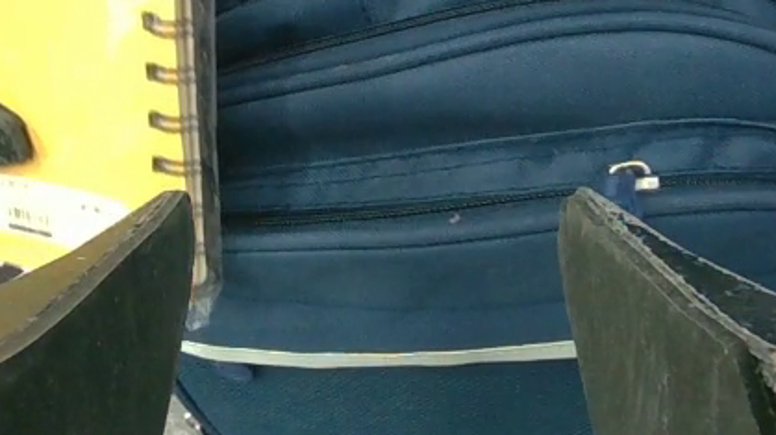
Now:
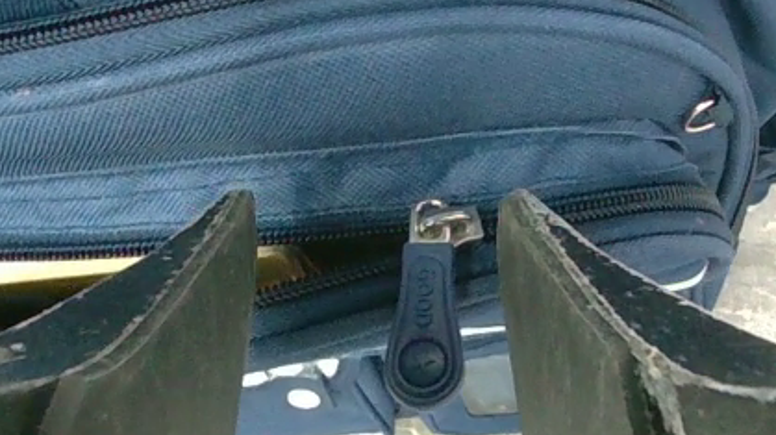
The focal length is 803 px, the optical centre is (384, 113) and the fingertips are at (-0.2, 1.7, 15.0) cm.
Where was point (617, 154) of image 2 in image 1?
[772, 150]
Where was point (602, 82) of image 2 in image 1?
[753, 82]
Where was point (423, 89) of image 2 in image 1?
[611, 81]
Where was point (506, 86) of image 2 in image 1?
[676, 79]
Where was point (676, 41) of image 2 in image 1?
out of view
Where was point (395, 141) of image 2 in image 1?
[590, 127]
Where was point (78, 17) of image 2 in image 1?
[382, 27]
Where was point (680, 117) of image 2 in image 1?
out of view
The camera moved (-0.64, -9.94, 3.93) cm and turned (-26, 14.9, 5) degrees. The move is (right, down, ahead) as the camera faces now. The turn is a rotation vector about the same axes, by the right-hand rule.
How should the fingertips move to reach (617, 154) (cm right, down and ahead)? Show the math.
Match in image 1: (772, 150)
Lens distortion: small
With the camera's turn undone = (772, 150) rotated by (26, -14.9, -5) degrees = (544, -248)
Parallax in y = -248 - 154 = -402 px
Pixels from centre = -248 - 113 = -361 px
Depth = (focal length * move down - pixels from centre * move ahead) / parallax = (803 * (-9.94) - (-361) * 3.93) / (-402) = (-7981.82 - (-1418.73)) / (-402) = -6563.09 / (-402) = 16.3 cm
Right of the camera = (x - centre x) * depth / focal length = (617 - 384) * 16.3 / 803 = 4.7 cm
Down from the camera = (y - centre y) * depth / focal length = (154 - 113) * 16.3 / 803 = 0.8 cm
From the fingertips = (right, down, depth) - fingertips = (4.7, 0.8, 16.3) - (-0.2, 1.7, 15.0) = (4.9, -0.9, 1.3) cm
Between the fingers? no
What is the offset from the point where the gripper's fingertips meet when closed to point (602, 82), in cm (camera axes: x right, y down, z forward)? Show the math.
Match in image 1: (753, 82)
Lens distortion: small
With the camera's turn undone = (753, 82) rotated by (26, -14.9, -5) degrees = (531, -325)
Parallax in y = -325 - 82 = -407 px
Pixels from centre = -325 - 113 = -438 px
Depth = (focal length * move down - pixels from centre * move ahead) / parallax = (803 * (-9.94) - (-438) * 3.93) / (-407) = (-7981.82 - (-1721.34)) / (-407) = -6260.48 / (-407) = 15.4 cm
Right of the camera = (x - centre x) * depth / focal length = (602 - 384) * 15.4 / 803 = 4.2 cm
Down from the camera = (y - centre y) * depth / focal length = (82 - 113) * 15.4 / 803 = -0.6 cm
From the fingertips = (right, down, depth) - fingertips = (4.2, -0.6, 15.4) - (-0.2, 1.7, 15.0) = (4.4, -2.3, 0.4) cm
Between the fingers? no
